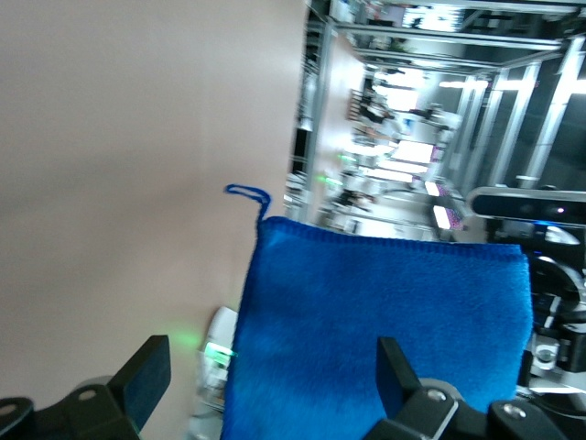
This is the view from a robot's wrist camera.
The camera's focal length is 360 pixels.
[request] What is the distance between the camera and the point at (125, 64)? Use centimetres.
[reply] 46.3 centimetres
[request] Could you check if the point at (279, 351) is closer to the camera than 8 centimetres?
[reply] No
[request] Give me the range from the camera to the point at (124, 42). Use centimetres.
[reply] 45.5 centimetres
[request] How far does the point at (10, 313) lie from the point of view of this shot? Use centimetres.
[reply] 37.4 centimetres
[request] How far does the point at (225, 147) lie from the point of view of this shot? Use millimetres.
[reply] 815 millimetres
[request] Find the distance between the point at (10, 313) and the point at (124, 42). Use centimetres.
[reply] 34.9 centimetres
